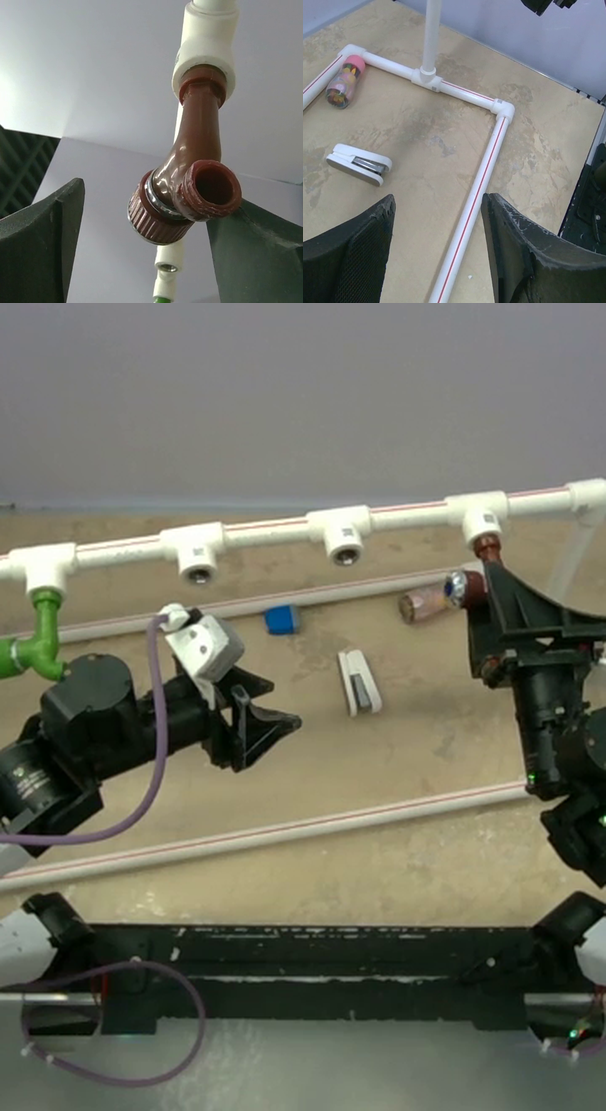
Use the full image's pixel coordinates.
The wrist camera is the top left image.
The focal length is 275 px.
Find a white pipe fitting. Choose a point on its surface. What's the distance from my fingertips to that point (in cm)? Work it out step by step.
Where the fingertips would meet: pixel (143, 184), depth ≈ 15.0 cm
White pipe fitting: pixel (205, 44), depth ≈ 15.4 cm
Forward = object depth − fingertip depth = 15.4 − 15.0 = 0.4 cm
Right of the fingertips ≈ 3.5 cm
Down from the fingertips ≈ -7.8 cm
Straight-line distance = √(forward² + right² + down²) = √(0.4² + 3.5² + (-7.8)²) = 8.6 cm
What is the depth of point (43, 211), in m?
0.096
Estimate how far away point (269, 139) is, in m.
0.799
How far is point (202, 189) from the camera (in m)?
0.098
